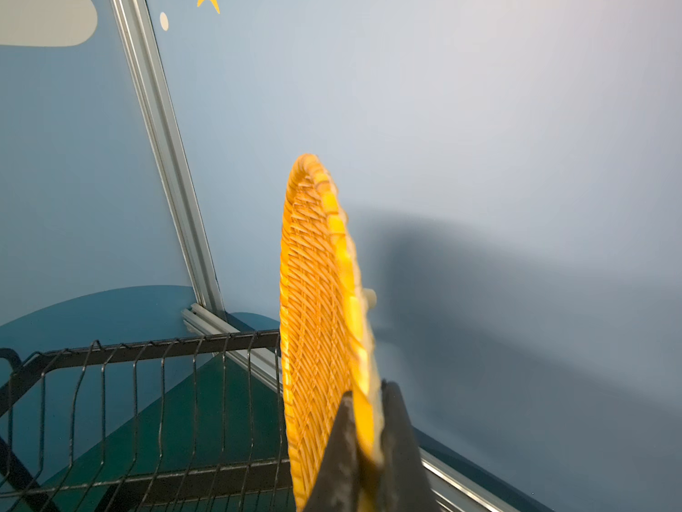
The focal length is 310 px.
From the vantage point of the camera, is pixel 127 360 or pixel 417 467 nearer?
pixel 417 467

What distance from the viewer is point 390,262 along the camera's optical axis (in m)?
0.32

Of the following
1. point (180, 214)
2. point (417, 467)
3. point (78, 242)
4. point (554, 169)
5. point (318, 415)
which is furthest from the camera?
point (180, 214)

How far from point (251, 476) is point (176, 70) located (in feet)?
1.64

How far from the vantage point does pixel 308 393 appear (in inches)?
7.13

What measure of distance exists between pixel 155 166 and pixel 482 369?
1.759 feet

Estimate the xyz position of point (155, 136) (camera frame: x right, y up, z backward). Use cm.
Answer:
(-28.4, 17.4, -47.6)

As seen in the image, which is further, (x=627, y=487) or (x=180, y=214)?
(x=180, y=214)

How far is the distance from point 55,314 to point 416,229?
1.683ft

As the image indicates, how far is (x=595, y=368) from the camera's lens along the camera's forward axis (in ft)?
0.77

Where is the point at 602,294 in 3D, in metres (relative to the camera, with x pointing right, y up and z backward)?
(0.188, -0.026, -0.211)

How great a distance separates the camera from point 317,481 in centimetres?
6.6

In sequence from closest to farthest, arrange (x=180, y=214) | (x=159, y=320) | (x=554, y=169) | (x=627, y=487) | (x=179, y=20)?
(x=554, y=169) → (x=627, y=487) → (x=179, y=20) → (x=180, y=214) → (x=159, y=320)

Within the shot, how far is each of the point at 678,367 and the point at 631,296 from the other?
0.180 ft

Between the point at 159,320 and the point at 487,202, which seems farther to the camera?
the point at 159,320

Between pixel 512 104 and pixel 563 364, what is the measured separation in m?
0.20

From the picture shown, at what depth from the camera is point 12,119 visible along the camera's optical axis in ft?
1.24

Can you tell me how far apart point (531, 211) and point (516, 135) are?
0.175ft

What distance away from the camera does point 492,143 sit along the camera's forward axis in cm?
21.4

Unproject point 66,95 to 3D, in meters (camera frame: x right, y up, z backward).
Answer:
(-0.356, 0.197, -0.405)

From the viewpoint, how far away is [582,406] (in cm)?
25.3

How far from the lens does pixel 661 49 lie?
0.15 meters

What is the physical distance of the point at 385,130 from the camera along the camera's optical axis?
10.30 inches
